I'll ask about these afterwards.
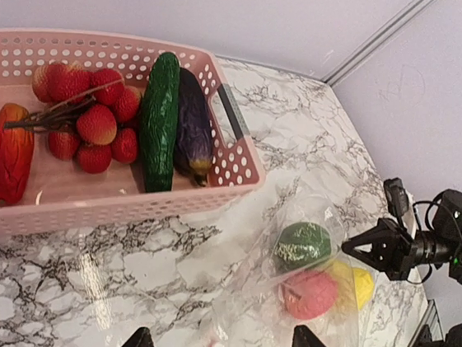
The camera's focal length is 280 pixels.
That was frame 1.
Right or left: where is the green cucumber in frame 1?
left
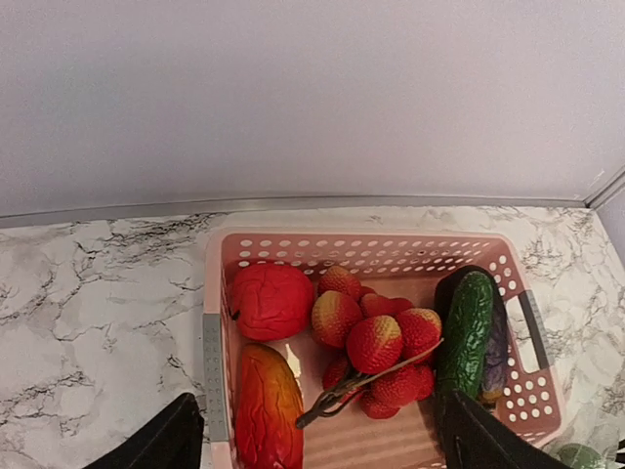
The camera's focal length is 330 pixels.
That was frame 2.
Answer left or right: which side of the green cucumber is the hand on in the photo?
left
